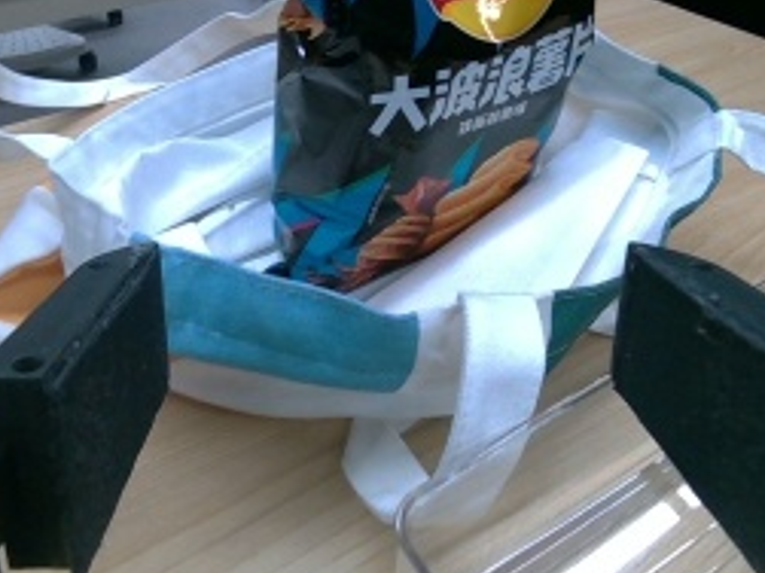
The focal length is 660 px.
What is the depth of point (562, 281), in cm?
25.5
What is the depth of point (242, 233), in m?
0.336
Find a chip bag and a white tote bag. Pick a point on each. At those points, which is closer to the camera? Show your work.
Chip bag: pixel (437, 65), depth ~ 22.3 cm
White tote bag: pixel (284, 339), depth ~ 19.6 cm
Comparison: 19.6 < 22.3
Closer: white tote bag
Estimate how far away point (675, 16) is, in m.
0.604
